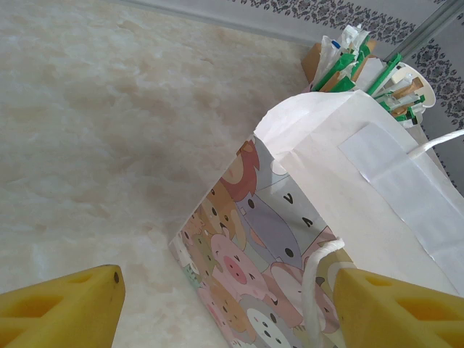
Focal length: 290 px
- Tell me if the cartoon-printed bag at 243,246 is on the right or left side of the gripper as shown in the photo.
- right
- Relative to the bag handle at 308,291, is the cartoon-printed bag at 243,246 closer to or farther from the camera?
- farther
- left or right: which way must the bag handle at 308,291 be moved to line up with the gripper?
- left
